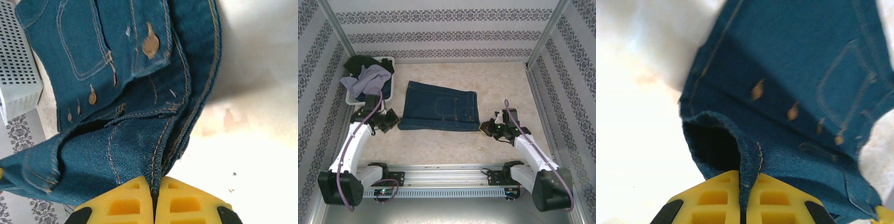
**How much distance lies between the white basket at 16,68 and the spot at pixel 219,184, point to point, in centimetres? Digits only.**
55.1

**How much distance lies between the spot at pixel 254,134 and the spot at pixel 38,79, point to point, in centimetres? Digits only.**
56.3

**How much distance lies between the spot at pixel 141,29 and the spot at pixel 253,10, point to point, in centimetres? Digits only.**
8.6

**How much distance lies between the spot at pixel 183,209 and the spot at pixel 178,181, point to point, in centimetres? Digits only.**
1.3

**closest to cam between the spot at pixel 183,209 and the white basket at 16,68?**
spot at pixel 183,209

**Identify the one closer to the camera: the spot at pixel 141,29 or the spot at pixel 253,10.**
spot at pixel 253,10

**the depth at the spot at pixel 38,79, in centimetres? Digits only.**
53.1

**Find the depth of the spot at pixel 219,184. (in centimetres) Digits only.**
16.4

